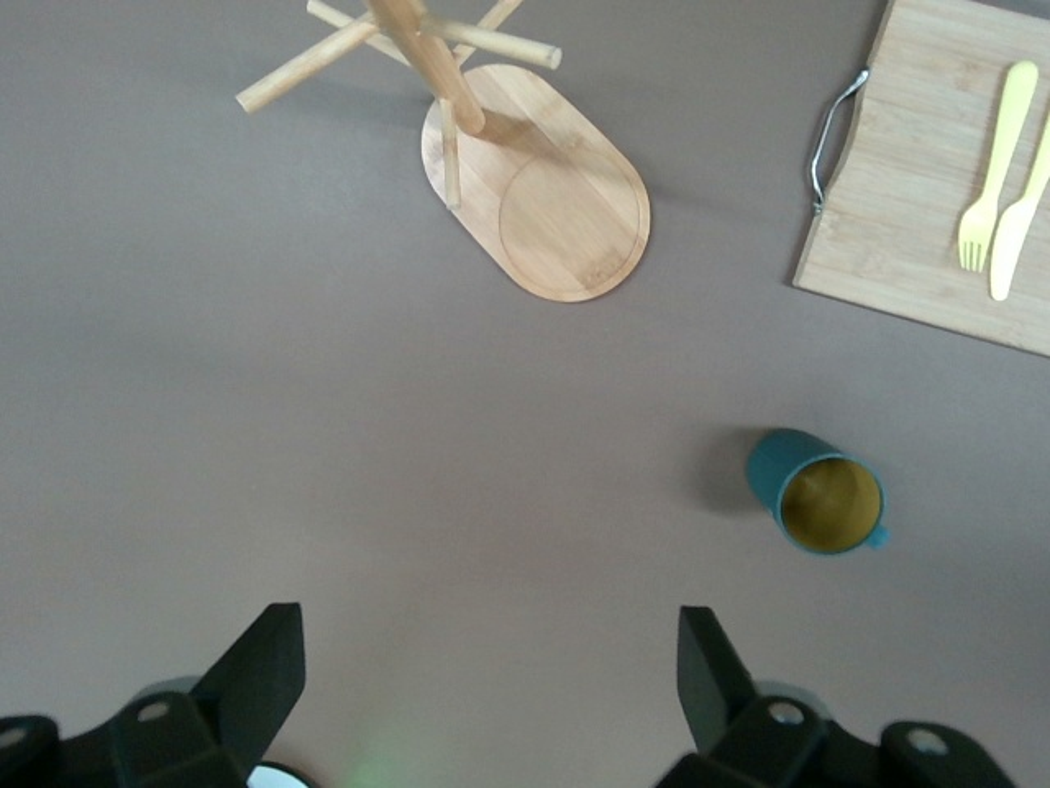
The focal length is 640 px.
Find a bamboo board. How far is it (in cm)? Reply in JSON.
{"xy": [555, 204], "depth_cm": 54.0}
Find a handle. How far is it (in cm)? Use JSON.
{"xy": [1022, 74], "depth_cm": 49.0}
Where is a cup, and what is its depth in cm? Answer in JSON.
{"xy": [826, 499], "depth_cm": 54.5}
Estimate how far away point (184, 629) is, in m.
0.649
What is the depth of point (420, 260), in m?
0.566
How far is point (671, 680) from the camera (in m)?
0.625
